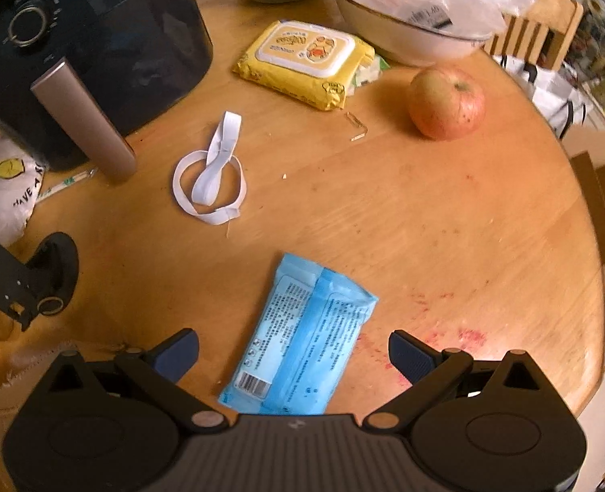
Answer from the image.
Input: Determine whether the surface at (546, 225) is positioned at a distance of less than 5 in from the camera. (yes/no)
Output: No
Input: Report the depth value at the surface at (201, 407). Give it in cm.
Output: 5.8 cm
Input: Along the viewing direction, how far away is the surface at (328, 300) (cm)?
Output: 20.7 cm
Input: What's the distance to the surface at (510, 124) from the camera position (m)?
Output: 0.271 m
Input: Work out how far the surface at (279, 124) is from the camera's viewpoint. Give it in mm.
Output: 265 mm
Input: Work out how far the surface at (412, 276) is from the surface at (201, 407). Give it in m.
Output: 0.200 m
